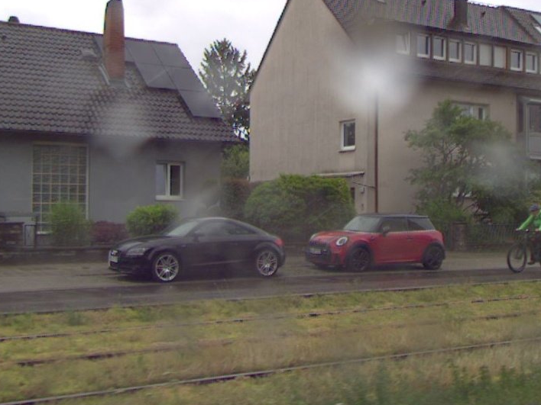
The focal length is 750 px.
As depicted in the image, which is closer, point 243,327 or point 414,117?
point 243,327

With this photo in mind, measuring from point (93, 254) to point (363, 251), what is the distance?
6.98 meters

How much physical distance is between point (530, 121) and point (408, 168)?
35.1 ft

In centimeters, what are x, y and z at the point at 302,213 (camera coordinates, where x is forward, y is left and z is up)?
(2355, -98, -36)

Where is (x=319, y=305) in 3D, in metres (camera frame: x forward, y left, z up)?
(11.16, -0.72, -1.47)

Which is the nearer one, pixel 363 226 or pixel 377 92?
pixel 363 226

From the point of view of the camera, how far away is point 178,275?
633 inches

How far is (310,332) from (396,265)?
434 inches

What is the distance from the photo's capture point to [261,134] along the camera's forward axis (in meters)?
37.6

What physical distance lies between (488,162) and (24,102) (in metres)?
17.0

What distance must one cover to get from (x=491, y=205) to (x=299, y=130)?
32.3 feet

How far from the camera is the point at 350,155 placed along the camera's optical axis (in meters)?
31.5

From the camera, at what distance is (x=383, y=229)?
19.3 m

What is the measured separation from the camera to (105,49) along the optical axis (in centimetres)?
2700

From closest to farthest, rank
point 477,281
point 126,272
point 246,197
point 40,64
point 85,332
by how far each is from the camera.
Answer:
1. point 85,332
2. point 477,281
3. point 126,272
4. point 246,197
5. point 40,64

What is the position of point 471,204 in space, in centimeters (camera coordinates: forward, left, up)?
(2920, -768, -9)

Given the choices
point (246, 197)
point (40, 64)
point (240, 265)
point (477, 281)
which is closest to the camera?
point (477, 281)

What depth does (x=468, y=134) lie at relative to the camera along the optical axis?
2880 centimetres

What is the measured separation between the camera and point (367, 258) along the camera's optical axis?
18999 millimetres

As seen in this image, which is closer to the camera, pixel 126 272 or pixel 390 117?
pixel 126 272

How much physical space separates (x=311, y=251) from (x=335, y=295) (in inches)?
278

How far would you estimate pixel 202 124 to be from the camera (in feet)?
86.3

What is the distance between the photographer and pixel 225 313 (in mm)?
10535
